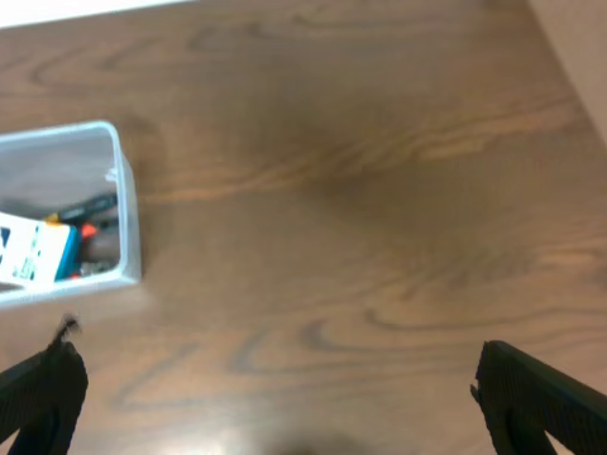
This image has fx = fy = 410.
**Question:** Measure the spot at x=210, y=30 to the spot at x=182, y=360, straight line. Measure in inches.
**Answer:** 19.2 inches

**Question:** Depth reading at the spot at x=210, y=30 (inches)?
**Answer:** 24.6 inches

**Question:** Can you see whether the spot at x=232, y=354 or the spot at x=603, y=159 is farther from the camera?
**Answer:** the spot at x=603, y=159

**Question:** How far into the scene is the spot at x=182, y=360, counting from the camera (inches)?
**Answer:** 18.6 inches

